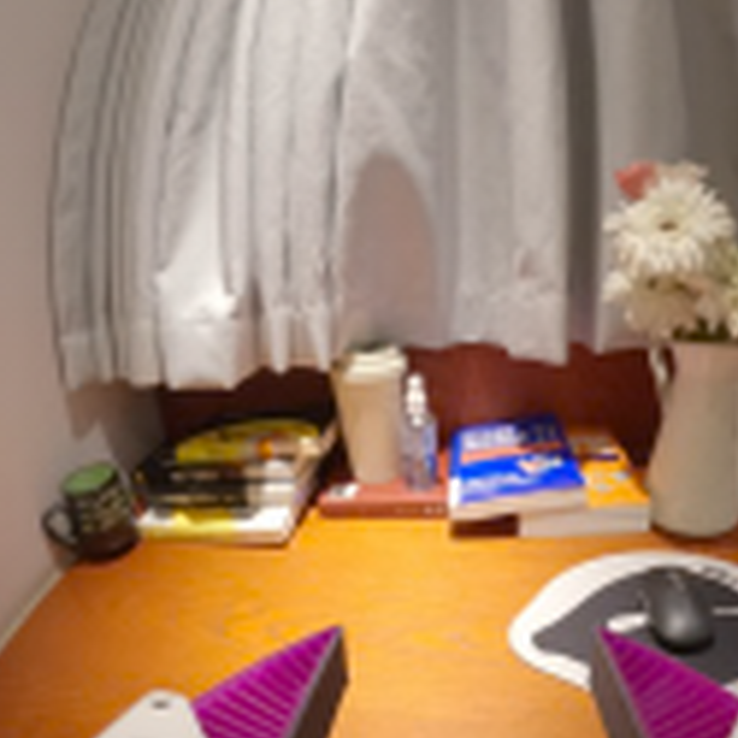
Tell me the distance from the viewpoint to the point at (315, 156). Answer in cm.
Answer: 50 centimetres.
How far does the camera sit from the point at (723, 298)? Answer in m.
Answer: 0.37 metres.
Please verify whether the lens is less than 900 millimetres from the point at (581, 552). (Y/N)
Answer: Y.
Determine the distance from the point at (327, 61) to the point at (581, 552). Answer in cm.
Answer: 58 centimetres.
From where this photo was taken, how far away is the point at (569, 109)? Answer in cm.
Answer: 54 centimetres.
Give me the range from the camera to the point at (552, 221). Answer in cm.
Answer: 48 centimetres.
